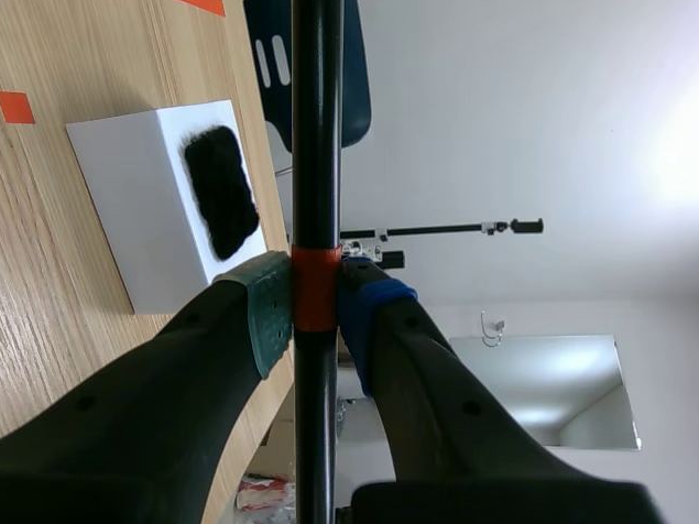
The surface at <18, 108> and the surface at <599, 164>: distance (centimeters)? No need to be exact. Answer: approx 188 centimeters
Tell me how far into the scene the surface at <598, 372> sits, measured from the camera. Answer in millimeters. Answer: Approximately 2077 millimeters.
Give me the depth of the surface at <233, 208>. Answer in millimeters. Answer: Depth: 353 millimeters.
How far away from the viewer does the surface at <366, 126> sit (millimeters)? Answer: The camera is 1030 millimeters from the surface at <366, 126>.
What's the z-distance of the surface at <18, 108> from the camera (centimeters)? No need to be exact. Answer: I'd say 27 centimeters.
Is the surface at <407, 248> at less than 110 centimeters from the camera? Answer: no
